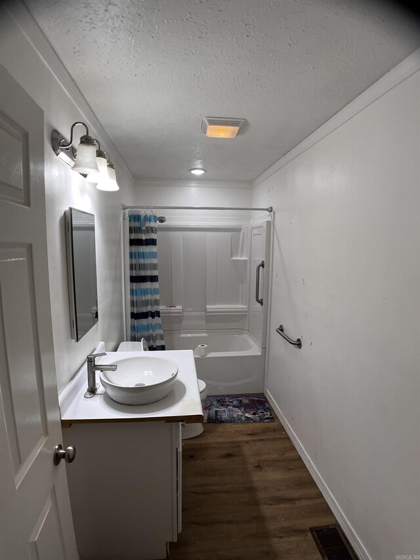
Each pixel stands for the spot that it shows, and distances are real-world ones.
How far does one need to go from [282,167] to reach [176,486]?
7.94 feet

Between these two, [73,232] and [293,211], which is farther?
[293,211]

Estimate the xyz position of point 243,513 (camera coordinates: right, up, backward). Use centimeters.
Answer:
(20, -139, -162)

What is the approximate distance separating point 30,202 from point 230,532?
1888mm

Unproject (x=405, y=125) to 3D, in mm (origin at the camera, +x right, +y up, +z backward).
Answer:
(799, 634, -1116)

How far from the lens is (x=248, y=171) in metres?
2.89

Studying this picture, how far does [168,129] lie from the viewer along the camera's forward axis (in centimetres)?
184

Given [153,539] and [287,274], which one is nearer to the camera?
[153,539]

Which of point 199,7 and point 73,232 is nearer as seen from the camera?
point 199,7

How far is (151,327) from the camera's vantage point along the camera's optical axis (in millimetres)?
2723

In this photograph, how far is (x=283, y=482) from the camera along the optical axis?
6.02 ft

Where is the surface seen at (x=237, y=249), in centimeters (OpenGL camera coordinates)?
(37, 40, -357)

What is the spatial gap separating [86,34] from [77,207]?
28.9 inches

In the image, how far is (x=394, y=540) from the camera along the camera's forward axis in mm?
1176

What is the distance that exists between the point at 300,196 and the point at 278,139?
1.46 ft

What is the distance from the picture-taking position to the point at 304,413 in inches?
79.1

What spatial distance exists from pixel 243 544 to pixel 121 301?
6.46 feet

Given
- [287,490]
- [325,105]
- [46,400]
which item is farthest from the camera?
[287,490]

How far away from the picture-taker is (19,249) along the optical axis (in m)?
0.71

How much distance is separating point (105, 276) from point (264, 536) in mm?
1881

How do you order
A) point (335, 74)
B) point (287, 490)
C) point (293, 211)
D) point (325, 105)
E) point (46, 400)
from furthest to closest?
point (293, 211) > point (287, 490) > point (325, 105) > point (335, 74) > point (46, 400)

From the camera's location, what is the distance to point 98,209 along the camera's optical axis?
1852mm

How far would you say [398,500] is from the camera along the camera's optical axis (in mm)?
1151
